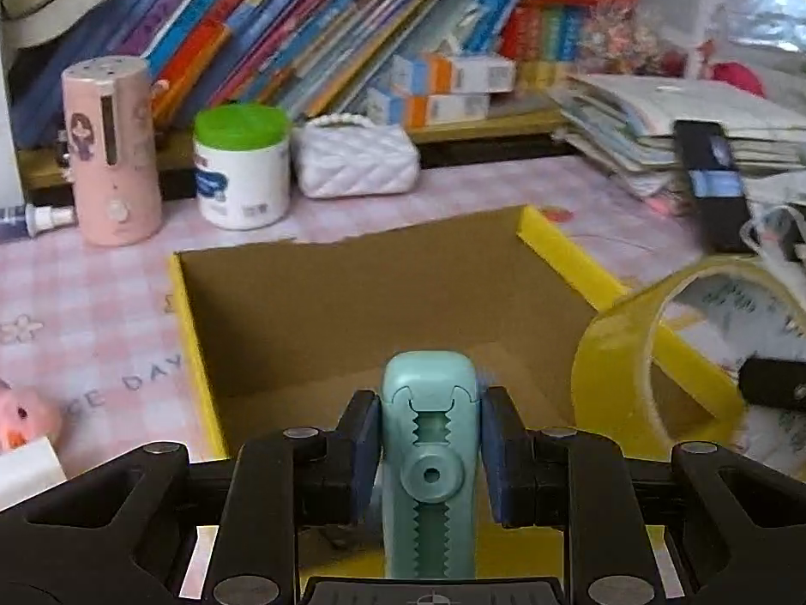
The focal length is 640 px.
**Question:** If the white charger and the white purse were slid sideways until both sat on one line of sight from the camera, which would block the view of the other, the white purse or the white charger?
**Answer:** the white charger

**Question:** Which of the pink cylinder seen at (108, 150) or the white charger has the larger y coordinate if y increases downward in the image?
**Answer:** the white charger

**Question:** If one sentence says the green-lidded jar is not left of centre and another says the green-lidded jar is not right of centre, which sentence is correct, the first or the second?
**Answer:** the second

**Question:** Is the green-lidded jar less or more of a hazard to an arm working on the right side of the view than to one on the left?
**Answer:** less

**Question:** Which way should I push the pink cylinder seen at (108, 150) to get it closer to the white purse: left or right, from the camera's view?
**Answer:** right

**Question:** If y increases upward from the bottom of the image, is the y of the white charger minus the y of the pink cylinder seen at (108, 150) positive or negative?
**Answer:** negative

